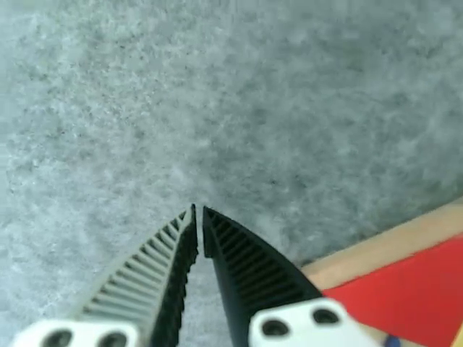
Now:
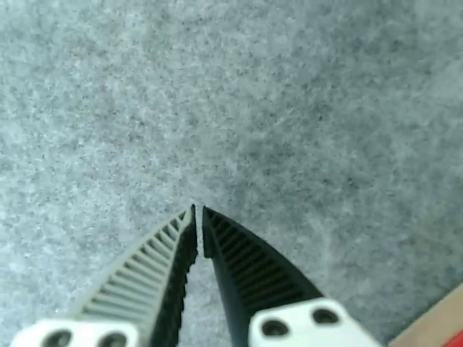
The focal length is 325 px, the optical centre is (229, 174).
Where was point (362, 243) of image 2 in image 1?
[316, 240]
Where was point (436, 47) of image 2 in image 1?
[364, 44]
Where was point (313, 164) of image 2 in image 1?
[259, 167]
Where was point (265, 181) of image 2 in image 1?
[214, 188]
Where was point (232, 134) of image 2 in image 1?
[177, 144]
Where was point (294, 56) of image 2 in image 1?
[229, 64]
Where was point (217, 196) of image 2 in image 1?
[168, 206]
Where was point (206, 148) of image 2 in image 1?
[153, 160]
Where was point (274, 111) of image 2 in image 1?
[216, 118]
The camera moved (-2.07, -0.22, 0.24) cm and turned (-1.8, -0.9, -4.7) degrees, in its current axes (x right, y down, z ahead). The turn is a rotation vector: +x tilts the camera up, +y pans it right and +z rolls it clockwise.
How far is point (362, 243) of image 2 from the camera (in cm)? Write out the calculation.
In image 1: (316, 240)
Lens distortion: small
Corrected for the turn = (316, 240) rotated by (1.8, 0.9, 4.7) degrees = (316, 237)
Parallax in x = 316 - 362 = -46 px
Pixels from centre = 316 - 229 = 87 px
Depth = (focal length · move right - pixels from centre · move ahead) / parallax = (325 · (-2.07) - 87 · 0.24) / (-46) = (-672.75 - 20.88) / (-46) = -693.63 / (-46) = 15.1 cm
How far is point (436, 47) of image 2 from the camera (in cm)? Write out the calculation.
In image 1: (364, 44)
Lens distortion: small
Corrected for the turn = (364, 44) rotated by (1.8, 0.9, 4.7) degrees = (383, 43)
Parallax in x = 383 - 436 = -53 px
Pixels from centre = 383 - 229 = 154 px
Depth = (focal length · move right - pixels from centre · move ahead) / parallax = (325 · (-2.07) - 154 · 0.24) / (-53) = (-672.75 - 36.96) / (-53) = -709.71 / (-53) = 13.4 cm
